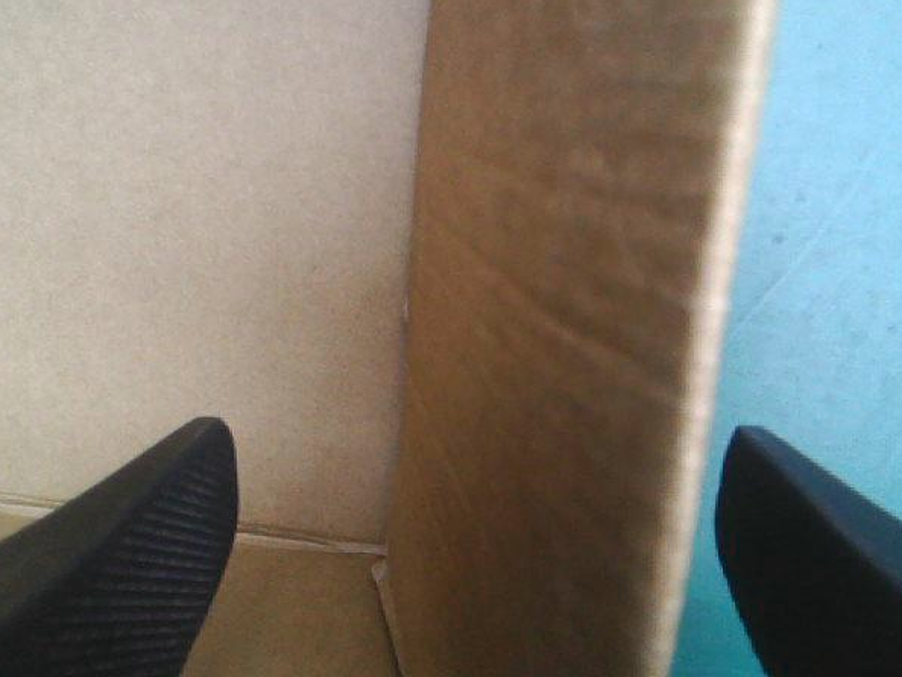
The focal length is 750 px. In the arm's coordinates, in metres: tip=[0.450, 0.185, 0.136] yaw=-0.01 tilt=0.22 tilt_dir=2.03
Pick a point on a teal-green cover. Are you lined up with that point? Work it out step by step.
Teal-green cover: at (867, 175)
Spot straight below the gripper: (496, 385)
Offset right in the image ≈ 0.076 m
Offset up in the image ≈ 0.049 m
Image right, in the arm's axes = (cos(yaw), sin(yaw)) = (cos(-0.01), sin(-0.01)) = (1.000, -0.010)
Image up, in the arm's axes = (-sin(yaw), cos(yaw)) = (0.010, 1.000)
Move = offset right × image right + offset up × image up = 0.076 × (1.000, -0.010) + 0.049 × (0.010, 1.000) = (0.076, 0.048) m
New position = tip + move = (0.450, 0.185) + (0.076, 0.048) = (0.526, 0.233) m
Length of the move = √(0.076² + 0.048²) = 0.090 m
Lined up (within 0.02 m)? 0.090 ≥ 0.02, so no
